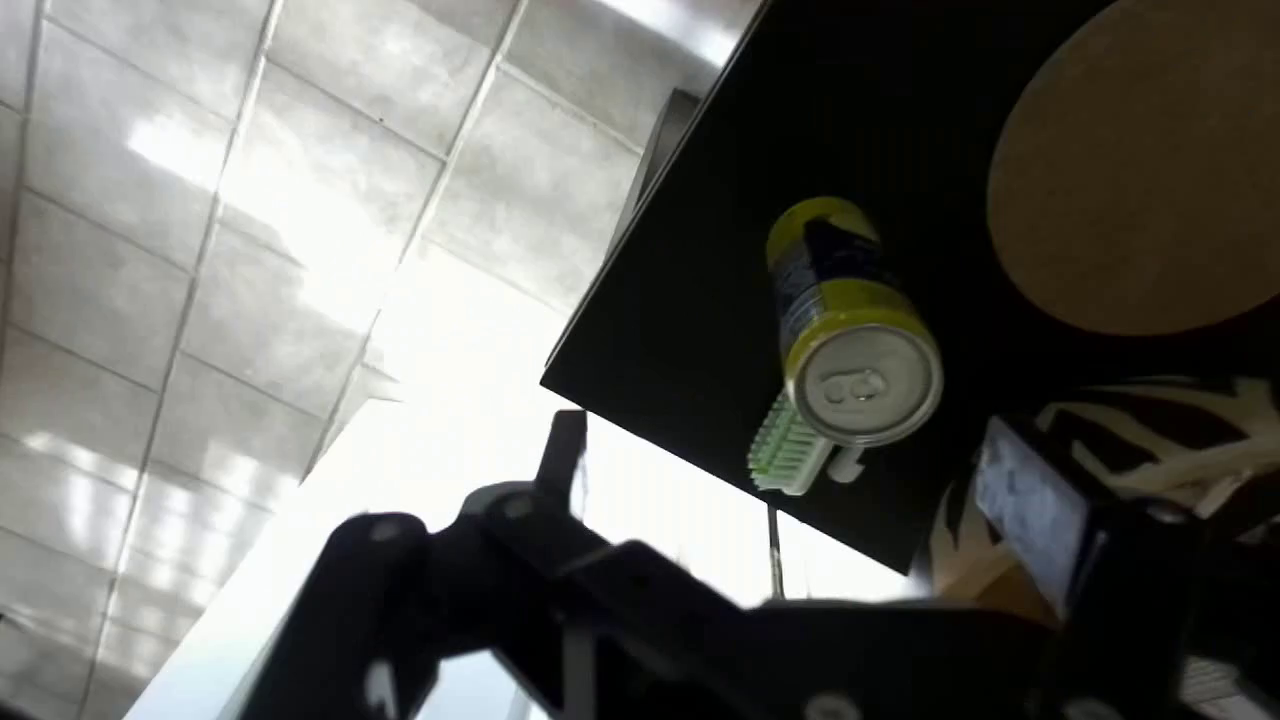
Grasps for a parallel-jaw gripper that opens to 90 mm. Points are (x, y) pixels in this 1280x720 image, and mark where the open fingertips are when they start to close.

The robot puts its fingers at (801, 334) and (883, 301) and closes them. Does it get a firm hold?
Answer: No

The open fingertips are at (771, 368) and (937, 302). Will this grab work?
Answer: Yes

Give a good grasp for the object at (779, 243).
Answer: [[760, 365], [953, 317]]

